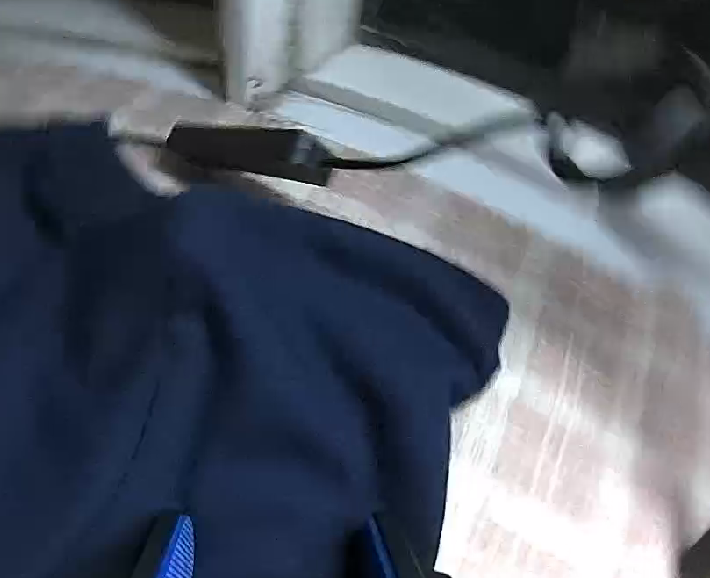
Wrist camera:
(1) What's the depth to the checked rug near (606, 518), in cm? Leave out the unit.
Solution: 15.5
(2) What's the depth to the surface at (623, 225), in cm? Leave out the unit.
Solution: 25.4
(3) What's the depth to the surface at (508, 407), in cm? Leave out the unit.
Solution: 17.7
(4) What's the depth to the surface at (366, 519), in cm? Leave out the unit.
Solution: 12.1
